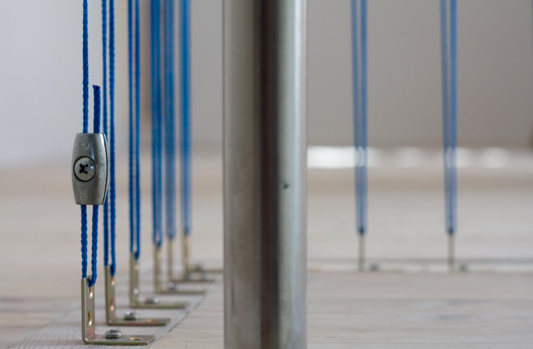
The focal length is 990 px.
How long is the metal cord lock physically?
about 3.0 cm
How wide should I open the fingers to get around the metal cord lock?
about 1.6 cm
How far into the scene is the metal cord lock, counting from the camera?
about 41.7 cm
